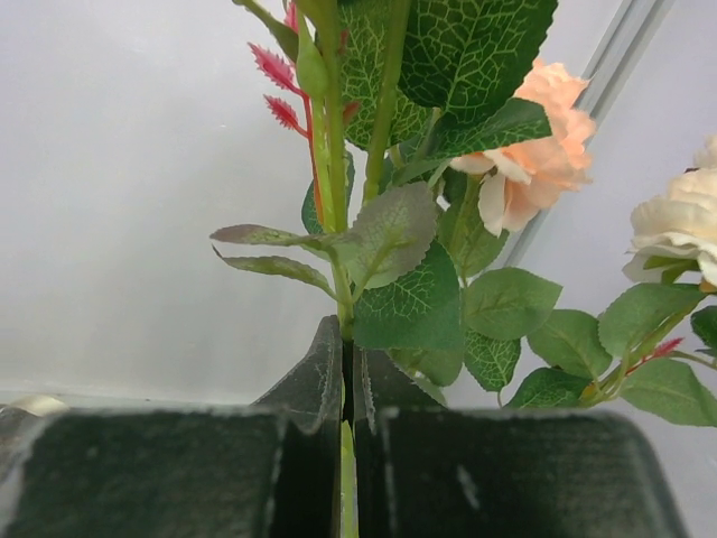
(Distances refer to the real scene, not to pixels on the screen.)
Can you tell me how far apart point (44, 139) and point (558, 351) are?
1.532 ft

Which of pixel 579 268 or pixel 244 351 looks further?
pixel 244 351

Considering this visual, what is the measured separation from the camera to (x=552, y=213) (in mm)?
509

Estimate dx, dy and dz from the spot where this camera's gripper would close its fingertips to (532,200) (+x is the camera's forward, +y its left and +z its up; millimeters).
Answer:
(13, -67, 47)

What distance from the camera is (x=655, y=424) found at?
0.35 meters

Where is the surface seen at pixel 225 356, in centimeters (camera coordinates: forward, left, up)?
(59.3, 17.7, -11.8)

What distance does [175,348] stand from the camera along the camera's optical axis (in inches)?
22.49

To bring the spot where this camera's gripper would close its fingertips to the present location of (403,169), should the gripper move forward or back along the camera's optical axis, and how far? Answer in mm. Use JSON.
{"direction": "back", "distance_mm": 40}

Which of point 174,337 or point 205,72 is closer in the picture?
point 205,72

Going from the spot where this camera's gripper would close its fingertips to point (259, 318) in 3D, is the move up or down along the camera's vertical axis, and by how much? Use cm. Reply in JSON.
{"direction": "down", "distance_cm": 4.2}

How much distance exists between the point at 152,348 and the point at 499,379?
491mm

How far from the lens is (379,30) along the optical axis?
0.09m

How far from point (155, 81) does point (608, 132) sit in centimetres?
45.2

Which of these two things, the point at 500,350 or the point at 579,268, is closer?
the point at 500,350

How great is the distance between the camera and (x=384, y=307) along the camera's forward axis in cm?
12.1

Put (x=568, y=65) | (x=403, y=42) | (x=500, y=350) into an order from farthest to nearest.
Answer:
1. (x=568, y=65)
2. (x=500, y=350)
3. (x=403, y=42)

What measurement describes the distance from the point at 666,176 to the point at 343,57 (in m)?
0.41

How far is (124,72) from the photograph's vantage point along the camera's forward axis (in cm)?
38.9

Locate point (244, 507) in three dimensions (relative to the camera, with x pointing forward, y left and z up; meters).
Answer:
(0.031, 0.008, -0.017)

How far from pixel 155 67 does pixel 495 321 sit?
1.227 ft

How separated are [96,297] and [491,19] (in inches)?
21.41

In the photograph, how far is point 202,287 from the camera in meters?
0.53

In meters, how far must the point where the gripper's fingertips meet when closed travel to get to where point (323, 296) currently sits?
0.42

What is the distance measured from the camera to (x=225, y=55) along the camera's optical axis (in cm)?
39.4

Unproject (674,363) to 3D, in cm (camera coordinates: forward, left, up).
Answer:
(17.6, -12.9, -3.8)

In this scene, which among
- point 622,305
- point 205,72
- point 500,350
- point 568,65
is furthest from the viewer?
point 568,65

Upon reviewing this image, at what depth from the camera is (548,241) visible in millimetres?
508
